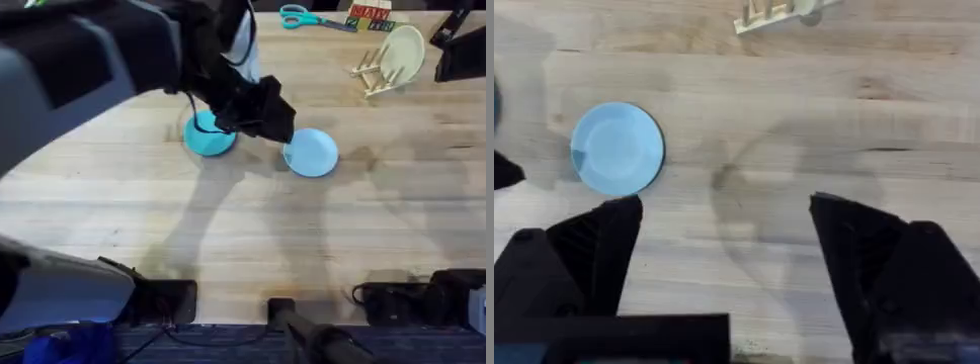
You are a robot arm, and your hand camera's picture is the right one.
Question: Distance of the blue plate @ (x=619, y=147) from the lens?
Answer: around 45.0 cm

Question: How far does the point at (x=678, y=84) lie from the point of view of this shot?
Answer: around 44.6 cm

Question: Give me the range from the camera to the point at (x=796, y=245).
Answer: around 45.6 cm

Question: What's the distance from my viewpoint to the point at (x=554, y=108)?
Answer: around 45.2 cm

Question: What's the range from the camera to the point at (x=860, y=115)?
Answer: around 44.3 cm

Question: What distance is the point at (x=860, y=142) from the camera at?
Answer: around 44.5 cm

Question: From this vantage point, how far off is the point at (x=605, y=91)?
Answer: around 44.9 cm

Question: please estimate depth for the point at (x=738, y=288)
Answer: around 46.3 cm

